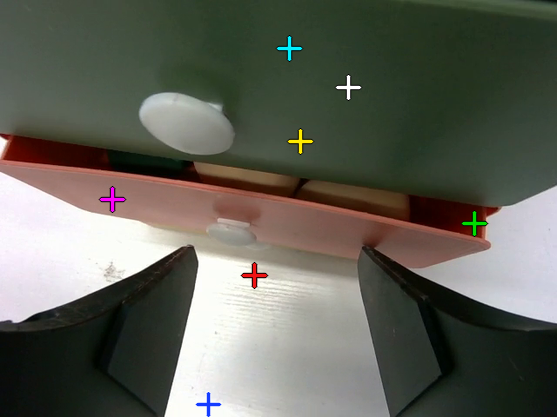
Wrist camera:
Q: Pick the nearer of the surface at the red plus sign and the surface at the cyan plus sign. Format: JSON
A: {"estimate": "surface at the cyan plus sign"}
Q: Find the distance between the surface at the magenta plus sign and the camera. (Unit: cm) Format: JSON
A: {"estimate_cm": 14.2}
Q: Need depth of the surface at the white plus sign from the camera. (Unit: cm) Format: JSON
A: {"estimate_cm": 6.3}
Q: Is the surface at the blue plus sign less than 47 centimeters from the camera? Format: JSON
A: {"estimate": true}
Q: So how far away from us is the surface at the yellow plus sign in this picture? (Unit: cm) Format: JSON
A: {"estimate_cm": 8.4}
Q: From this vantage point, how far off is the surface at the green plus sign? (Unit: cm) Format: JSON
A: {"estimate_cm": 11.3}
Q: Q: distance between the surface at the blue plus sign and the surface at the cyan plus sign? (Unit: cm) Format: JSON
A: {"estimate_cm": 23.5}
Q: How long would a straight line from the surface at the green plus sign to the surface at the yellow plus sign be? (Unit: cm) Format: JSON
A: {"estimate_cm": 7.0}
